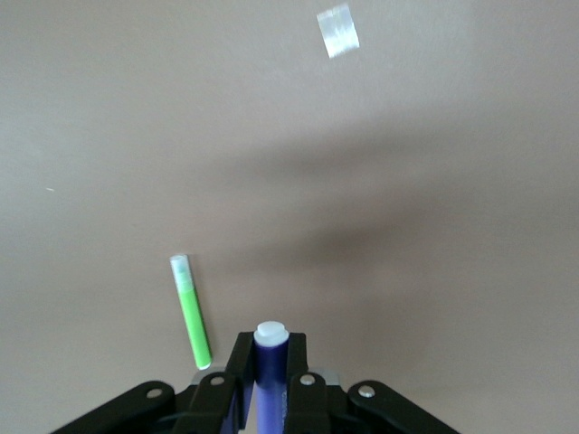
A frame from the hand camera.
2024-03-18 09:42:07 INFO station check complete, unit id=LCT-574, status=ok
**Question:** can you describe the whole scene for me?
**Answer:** a black gripper reaches in from the bottom, with a blue-purple marker-like object with a whitish end between its fingers. a bright green one with a pale end lies nearby on a plain greyish surface, and there's a small shiny silvery patch near the top. a soft shadow falls across the middle.

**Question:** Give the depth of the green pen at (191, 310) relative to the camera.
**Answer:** 345 millimetres

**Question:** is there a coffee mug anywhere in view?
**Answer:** no, there's no mug

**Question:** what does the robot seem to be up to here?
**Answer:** it looks like it's picking up or putting down a marker-like object.

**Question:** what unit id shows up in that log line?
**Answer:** LCT-574

